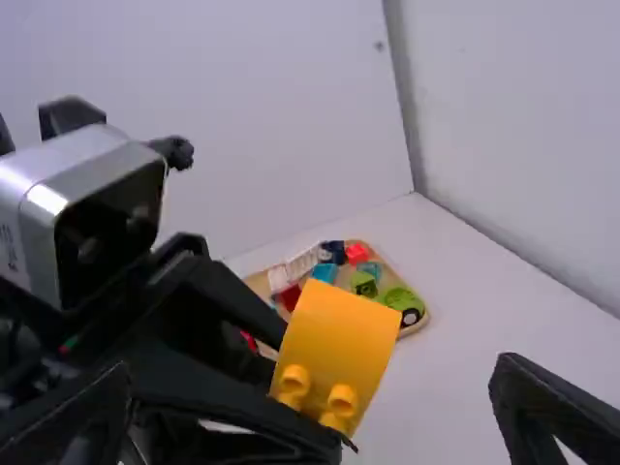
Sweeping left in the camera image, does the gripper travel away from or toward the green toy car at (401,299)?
away from
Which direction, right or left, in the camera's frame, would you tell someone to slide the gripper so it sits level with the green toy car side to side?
right
